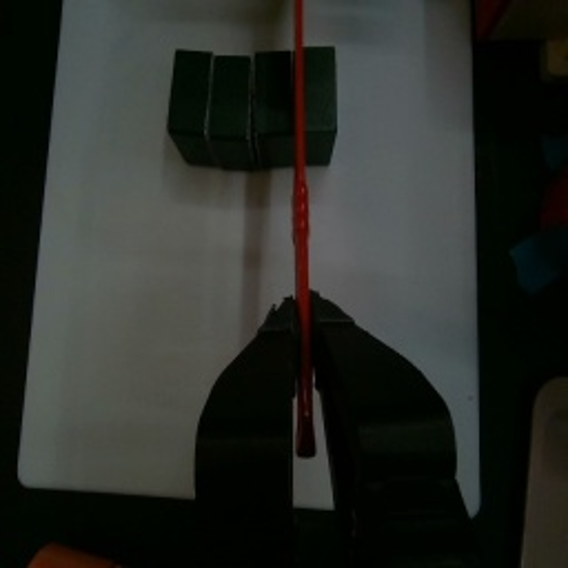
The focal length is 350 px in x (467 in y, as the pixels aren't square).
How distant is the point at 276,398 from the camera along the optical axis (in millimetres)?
78

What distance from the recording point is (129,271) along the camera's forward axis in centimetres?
21.0

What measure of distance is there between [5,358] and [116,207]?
0.095 m

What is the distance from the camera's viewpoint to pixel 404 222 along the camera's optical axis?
0.210 m

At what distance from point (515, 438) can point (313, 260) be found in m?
0.141

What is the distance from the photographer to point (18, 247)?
0.213 m

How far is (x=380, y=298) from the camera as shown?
20.7 centimetres

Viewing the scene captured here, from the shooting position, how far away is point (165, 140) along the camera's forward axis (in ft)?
0.707

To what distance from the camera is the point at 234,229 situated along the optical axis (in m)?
0.211

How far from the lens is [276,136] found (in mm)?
181

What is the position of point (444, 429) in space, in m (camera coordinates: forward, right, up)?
(0.071, 0.033, -0.022)

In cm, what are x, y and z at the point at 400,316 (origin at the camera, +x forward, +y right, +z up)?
(20.6, 6.8, -1.4)

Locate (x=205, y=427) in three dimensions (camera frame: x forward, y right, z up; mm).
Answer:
(72, -17, -22)

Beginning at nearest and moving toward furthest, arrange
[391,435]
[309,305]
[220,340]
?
[391,435], [309,305], [220,340]

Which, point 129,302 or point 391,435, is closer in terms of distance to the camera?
point 391,435

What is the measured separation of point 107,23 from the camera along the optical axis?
0.725 feet

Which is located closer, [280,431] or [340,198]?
[280,431]

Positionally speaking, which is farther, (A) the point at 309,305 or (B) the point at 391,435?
(A) the point at 309,305

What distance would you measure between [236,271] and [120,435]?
0.100 metres

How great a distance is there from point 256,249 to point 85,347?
11.2 centimetres

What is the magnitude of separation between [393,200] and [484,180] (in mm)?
57

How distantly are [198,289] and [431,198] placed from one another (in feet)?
0.483

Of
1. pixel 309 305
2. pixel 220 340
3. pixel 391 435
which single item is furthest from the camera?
pixel 220 340
